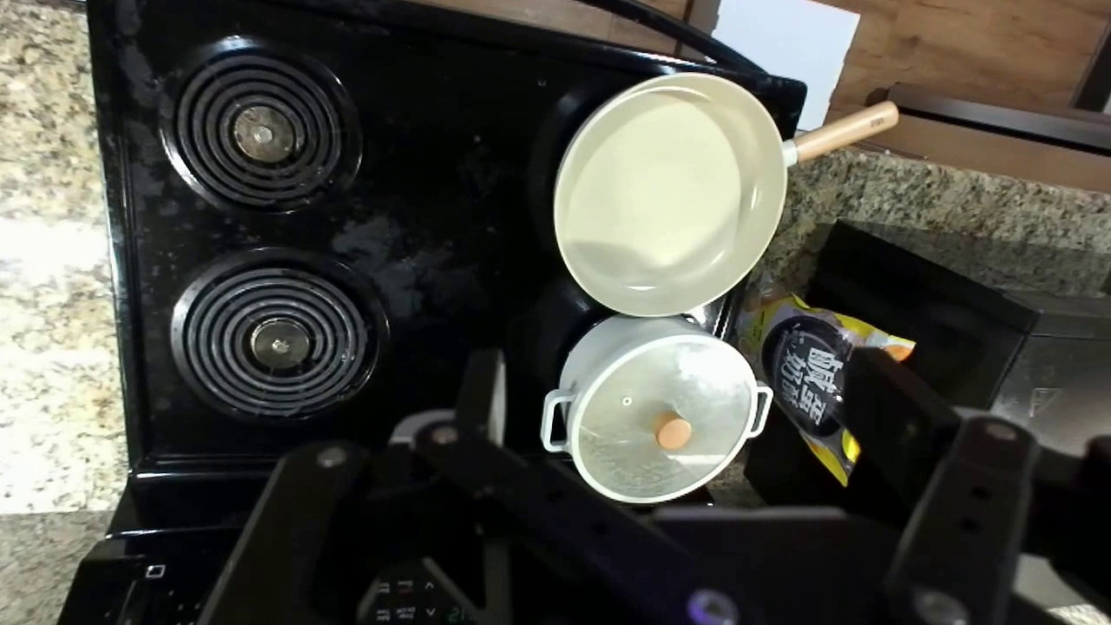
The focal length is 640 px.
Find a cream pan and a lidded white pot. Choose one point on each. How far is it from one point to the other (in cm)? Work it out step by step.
Cream pan: at (664, 174), depth ≈ 77.3 cm
Lidded white pot: at (642, 417), depth ≈ 80.8 cm
Gap across the image ≈ 30.1 cm
Depth gap = 80.8 - 77.3 = 3.5 cm
Distance = √(gap across the image² + depth gap²) = √(30.1² + 3.5²) = 30.3 cm
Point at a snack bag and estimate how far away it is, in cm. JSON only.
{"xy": [807, 374], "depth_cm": 83.5}
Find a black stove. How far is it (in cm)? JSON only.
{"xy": [434, 218], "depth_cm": 74.0}
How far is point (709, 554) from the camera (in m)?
0.089
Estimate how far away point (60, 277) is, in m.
0.702
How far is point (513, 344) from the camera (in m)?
0.843
